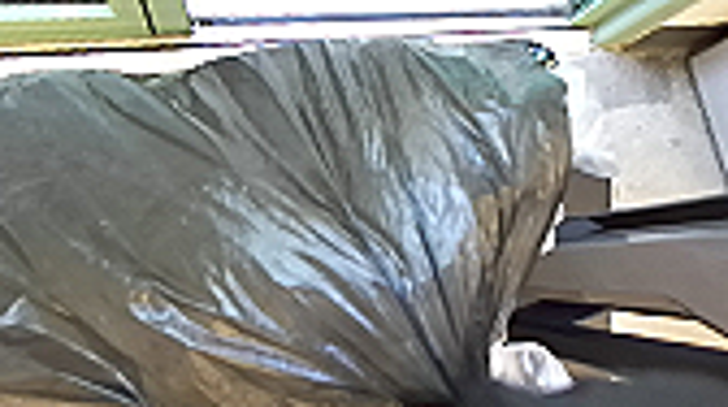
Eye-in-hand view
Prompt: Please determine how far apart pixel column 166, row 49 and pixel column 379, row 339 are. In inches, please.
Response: 32.6 in

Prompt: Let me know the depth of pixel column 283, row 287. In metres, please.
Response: 0.123 m

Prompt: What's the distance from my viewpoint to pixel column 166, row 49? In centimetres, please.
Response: 76.6 cm

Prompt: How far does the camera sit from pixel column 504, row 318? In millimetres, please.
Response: 141 mm

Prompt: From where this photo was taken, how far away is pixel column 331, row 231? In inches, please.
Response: 5.0 in

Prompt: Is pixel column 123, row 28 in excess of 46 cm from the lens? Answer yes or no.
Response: yes

